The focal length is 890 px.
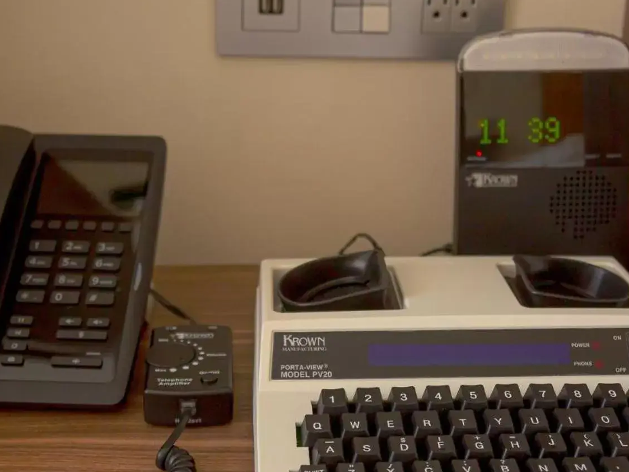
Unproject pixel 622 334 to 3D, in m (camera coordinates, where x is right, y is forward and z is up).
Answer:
(0.25, 0.72, -0.08)

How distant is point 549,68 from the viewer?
2.85ft

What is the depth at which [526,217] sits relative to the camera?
2.91ft

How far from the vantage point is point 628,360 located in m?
0.71

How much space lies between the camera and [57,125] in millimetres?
973

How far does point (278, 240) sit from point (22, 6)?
0.38 m

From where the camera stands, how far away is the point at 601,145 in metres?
0.88

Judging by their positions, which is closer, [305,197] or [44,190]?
[44,190]

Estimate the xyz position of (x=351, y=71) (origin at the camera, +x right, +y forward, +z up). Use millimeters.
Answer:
(40, 965, 180)

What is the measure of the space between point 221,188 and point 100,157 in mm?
205

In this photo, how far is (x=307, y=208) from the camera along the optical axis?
3.35 feet

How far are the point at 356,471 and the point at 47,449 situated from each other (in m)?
0.24

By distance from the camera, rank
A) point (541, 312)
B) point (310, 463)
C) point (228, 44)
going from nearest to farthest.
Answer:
point (310, 463) < point (541, 312) < point (228, 44)

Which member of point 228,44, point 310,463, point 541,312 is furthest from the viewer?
point 228,44

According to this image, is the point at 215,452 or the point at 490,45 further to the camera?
the point at 490,45

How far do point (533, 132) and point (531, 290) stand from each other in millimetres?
184

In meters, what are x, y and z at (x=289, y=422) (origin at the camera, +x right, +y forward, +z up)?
(-0.02, 0.64, -0.13)

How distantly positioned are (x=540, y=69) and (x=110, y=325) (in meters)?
0.48

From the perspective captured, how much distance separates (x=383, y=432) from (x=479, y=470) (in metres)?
0.07

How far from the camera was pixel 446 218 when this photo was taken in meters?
1.03

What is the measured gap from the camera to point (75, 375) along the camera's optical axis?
72 centimetres

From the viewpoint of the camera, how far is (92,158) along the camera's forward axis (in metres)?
0.82

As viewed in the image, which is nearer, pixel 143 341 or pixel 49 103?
pixel 143 341
